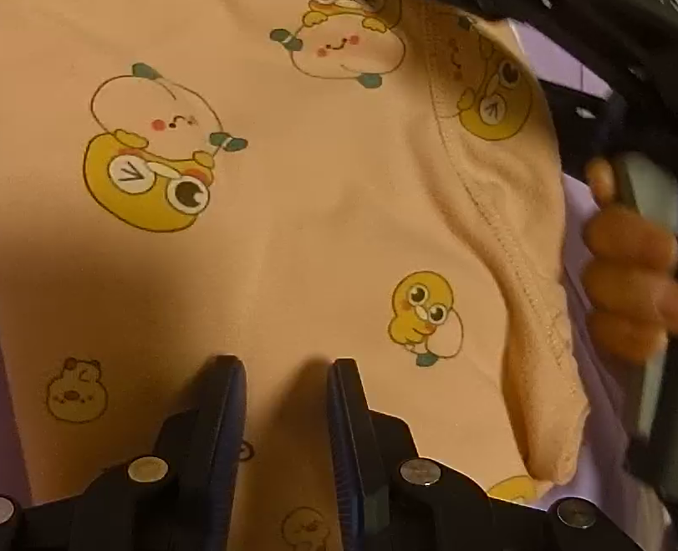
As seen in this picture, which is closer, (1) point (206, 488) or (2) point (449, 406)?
(1) point (206, 488)

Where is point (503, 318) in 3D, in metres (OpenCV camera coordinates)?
(0.054, 0.014, 0.162)

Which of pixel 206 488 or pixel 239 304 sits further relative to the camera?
pixel 239 304

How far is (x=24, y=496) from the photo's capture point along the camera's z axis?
100 mm

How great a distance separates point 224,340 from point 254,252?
0.079 ft

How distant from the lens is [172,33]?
5.51 inches

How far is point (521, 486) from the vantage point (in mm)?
149

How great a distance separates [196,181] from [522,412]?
12.2 centimetres

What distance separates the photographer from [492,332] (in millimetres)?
159

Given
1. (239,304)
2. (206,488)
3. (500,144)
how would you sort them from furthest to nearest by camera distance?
(500,144) → (239,304) → (206,488)

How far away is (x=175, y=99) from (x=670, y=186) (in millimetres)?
153

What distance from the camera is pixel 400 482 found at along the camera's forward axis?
79 mm

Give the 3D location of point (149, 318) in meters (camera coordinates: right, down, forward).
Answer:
(-0.043, 0.010, 0.112)

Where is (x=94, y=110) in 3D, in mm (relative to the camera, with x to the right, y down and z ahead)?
(-63, -42, 118)

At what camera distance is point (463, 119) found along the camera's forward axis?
17.1 centimetres

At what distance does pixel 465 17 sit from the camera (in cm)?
17.3

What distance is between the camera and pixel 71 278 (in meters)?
0.105

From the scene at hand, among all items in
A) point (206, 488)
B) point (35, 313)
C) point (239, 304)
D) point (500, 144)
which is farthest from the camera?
point (500, 144)

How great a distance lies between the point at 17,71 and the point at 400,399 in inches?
5.36

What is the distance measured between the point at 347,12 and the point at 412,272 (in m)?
0.097

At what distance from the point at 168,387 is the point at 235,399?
1.8cm

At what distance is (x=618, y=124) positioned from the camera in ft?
0.469
